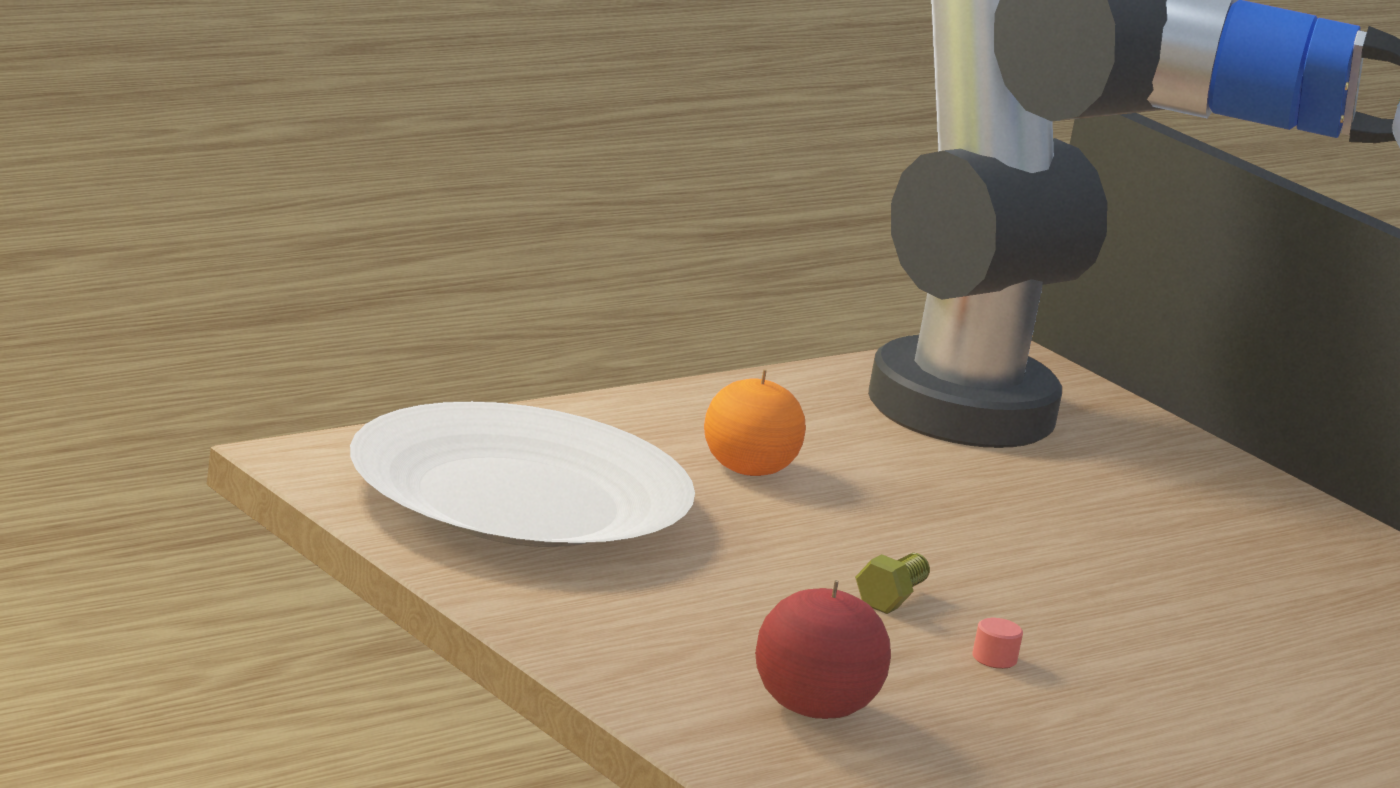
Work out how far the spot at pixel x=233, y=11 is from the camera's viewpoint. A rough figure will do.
~5.5 metres
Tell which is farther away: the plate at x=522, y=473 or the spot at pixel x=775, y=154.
The spot at pixel x=775, y=154
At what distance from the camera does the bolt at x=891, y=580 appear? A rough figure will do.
~2.2 metres
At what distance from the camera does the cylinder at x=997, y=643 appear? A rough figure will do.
~2.1 metres
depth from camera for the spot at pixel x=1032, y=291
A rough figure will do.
~2.5 metres
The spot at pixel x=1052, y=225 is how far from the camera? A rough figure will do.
~2.4 metres
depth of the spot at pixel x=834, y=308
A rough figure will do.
~4.6 metres
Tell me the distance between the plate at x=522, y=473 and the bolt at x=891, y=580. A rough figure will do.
~0.3 metres
